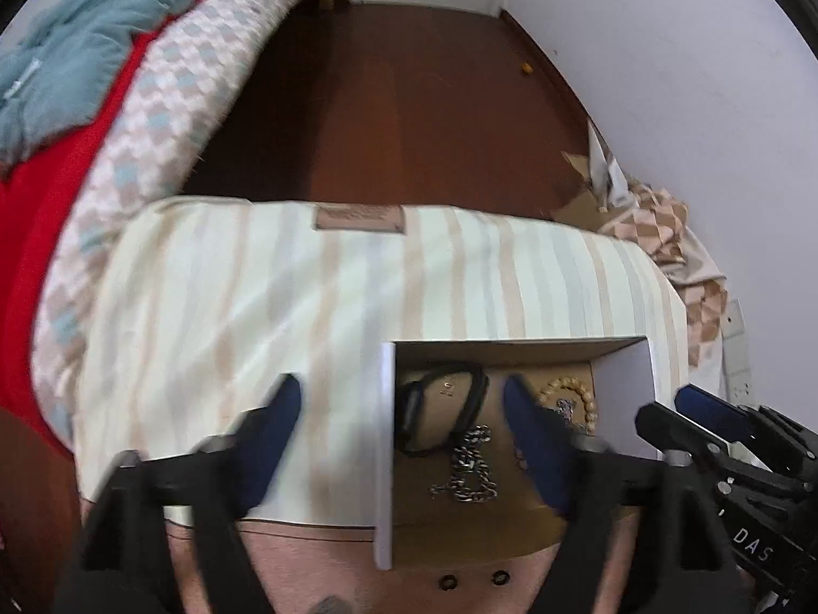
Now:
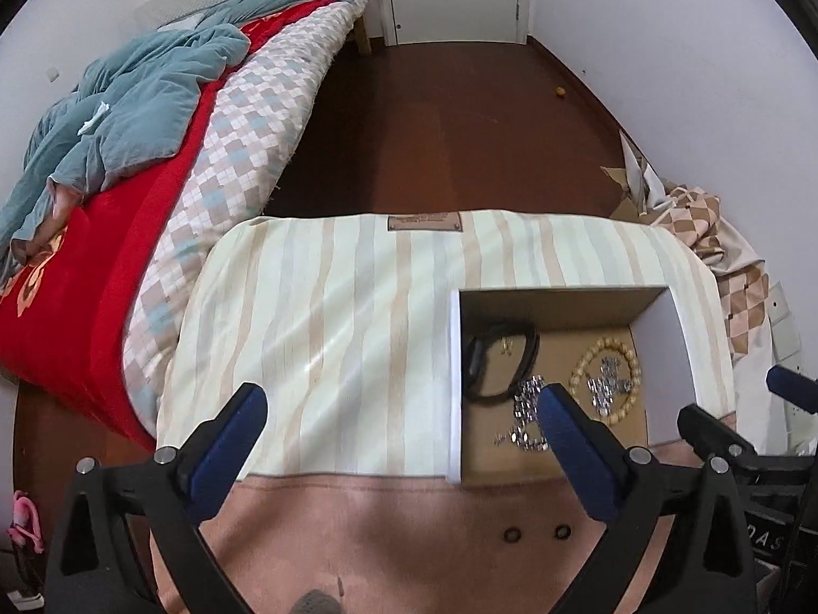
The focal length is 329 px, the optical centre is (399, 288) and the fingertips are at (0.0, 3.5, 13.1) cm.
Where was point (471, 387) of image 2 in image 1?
[404, 443]
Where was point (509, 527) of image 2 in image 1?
[445, 576]
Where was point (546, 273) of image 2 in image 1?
[501, 294]
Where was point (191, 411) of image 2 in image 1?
[103, 438]
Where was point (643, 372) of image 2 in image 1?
[600, 418]
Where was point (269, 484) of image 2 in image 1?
[188, 532]
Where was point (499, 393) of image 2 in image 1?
[437, 445]
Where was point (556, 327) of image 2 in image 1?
[508, 363]
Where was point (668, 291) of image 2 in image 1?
[643, 339]
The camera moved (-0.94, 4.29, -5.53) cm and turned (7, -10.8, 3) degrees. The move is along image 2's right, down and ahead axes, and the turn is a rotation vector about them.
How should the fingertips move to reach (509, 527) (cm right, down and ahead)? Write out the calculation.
Same point in image 1: (445, 576)
Lens distortion: too large to triangulate
Depth ≈ 18.5 cm
Right of the camera ≈ 8.1 cm
Down from the camera ≈ 17.5 cm
Offset = (right, down, depth) - fingertips = (8.1, 17.5, 18.5) - (0.0, 3.5, 13.1) = (8.1, 14.0, 5.4) cm
Between the fingers? no
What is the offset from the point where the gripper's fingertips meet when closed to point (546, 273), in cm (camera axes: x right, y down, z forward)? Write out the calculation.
Same point in image 1: (501, 294)
Lens distortion: small
With the camera's turn undone = (501, 294) rotated by (-7, 10.8, -3) degrees = (577, 329)
Shift in y = 329 - 273 = 56 px
Pixels from centre = 329 - 288 = 41 px
Depth = (focal length · move down - pixels from centre · move ahead) / shift = (329 · 4.29 - 41 · (-5.53)) / 56 = (1411.41 - (-226.73)) / 56 = 1638.14 / 56 = 29.3 cm
Right of the camera ≈ 14.1 cm
Down from the camera ≈ -1.5 cm
Offset = (right, down, depth) - fingertips = (14.1, -1.5, 29.3) - (0.0, 3.5, 13.1) = (14.1, -5.0, 16.2) cm
Between the fingers? no
